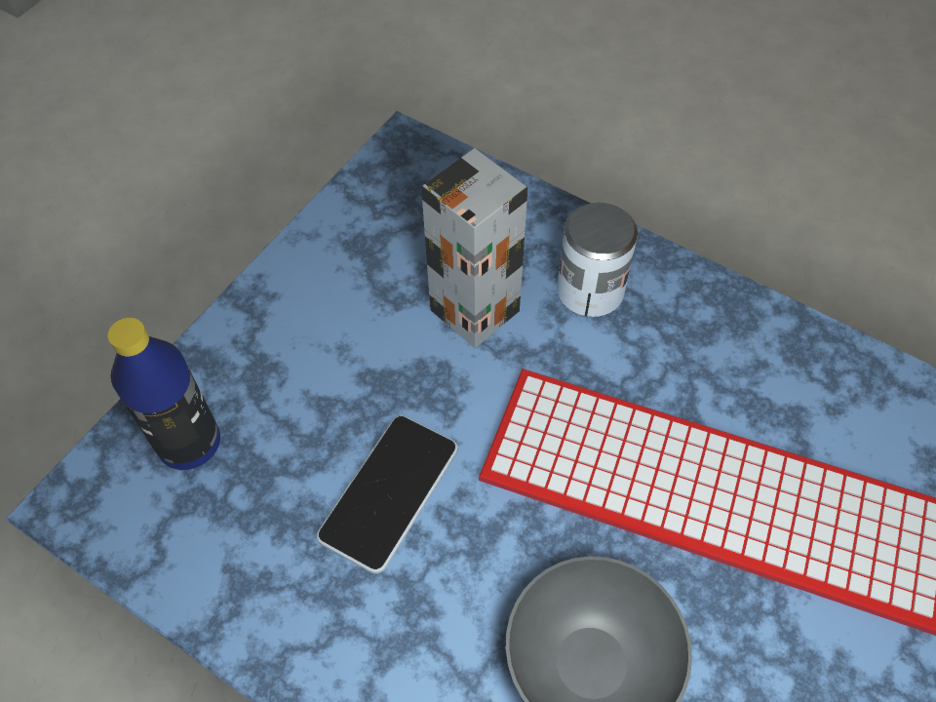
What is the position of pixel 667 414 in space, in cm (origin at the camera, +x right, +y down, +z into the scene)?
(20.0, 6.4, 95.9)

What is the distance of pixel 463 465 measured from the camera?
947mm

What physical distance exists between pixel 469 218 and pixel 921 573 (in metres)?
0.522

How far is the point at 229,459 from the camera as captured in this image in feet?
3.124

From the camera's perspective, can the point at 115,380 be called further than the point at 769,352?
No

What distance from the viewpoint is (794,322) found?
1.033 metres

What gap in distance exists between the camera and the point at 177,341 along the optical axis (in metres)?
1.026

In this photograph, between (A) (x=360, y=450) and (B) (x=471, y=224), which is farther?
(A) (x=360, y=450)

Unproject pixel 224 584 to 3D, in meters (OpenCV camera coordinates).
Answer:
(-0.225, 0.216, 0.885)

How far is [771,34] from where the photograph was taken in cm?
220.1

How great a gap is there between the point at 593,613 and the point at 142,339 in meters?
0.460

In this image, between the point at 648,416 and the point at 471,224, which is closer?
the point at 471,224

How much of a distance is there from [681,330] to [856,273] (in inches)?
38.28

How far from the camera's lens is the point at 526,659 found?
0.825 metres

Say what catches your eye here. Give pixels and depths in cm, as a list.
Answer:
- bowl (598, 636): 85.3 cm
- phone (387, 493): 92.3 cm

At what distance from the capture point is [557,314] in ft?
3.415

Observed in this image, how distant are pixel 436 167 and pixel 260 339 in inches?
12.11

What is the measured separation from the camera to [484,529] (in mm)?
911
